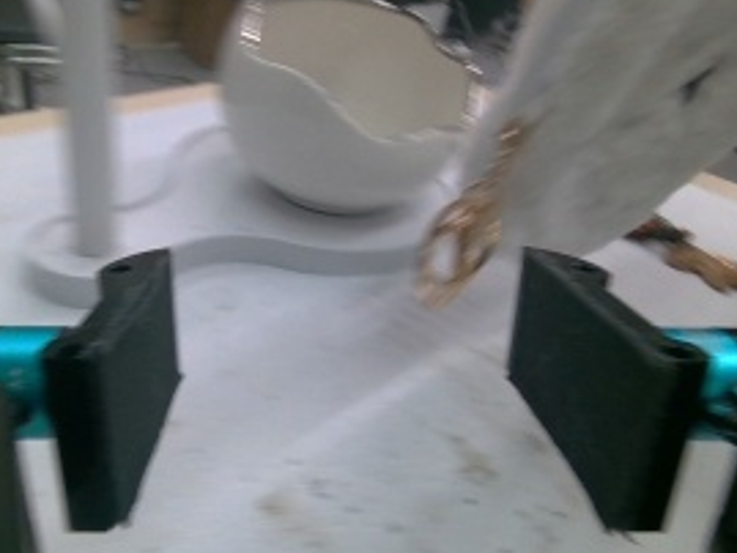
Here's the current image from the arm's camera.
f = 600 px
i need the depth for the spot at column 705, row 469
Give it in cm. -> 24.4 cm
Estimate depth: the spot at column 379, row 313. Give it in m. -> 0.283 m
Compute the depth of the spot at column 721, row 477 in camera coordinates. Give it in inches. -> 9.5 in
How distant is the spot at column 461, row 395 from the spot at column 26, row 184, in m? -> 0.256 m
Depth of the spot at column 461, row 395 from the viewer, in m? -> 0.249 m
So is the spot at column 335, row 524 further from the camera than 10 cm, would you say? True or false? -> true
